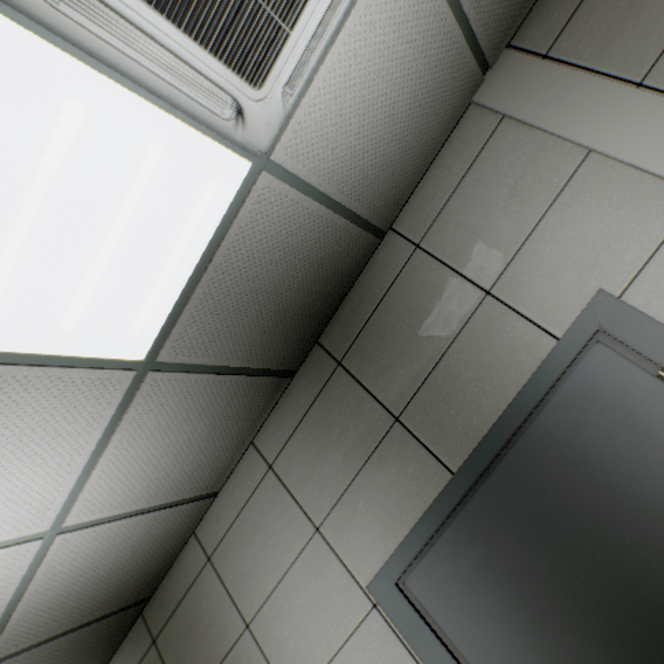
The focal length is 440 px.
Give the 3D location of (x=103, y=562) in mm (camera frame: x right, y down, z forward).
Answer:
(-1286, 1303, 2652)

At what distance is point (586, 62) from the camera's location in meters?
1.96

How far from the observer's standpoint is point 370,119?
1.91m

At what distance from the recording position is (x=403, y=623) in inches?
85.2

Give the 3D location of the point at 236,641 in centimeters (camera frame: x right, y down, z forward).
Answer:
(-57, 189, 281)

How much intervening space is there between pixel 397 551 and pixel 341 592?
45 cm

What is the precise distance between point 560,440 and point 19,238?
211 centimetres

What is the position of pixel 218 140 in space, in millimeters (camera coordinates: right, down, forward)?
(-396, -681, 1565)

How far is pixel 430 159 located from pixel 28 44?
1786 millimetres

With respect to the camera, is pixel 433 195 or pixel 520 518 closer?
pixel 520 518

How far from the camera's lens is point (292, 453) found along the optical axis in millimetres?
2726

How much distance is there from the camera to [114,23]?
3.75 feet

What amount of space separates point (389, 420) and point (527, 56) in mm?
2003

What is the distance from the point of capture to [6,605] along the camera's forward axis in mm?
2347

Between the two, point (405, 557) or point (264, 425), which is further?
point (264, 425)

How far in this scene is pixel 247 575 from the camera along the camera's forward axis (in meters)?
2.82

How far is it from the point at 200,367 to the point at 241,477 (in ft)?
3.52

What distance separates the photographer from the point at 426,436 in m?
2.23

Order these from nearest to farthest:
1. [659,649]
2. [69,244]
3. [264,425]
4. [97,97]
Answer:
[97,97] < [69,244] < [659,649] < [264,425]

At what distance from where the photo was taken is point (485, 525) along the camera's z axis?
199 cm

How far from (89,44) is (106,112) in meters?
0.18

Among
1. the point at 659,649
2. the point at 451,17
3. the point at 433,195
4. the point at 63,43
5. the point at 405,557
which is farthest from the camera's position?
the point at 433,195

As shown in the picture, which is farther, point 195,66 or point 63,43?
point 195,66
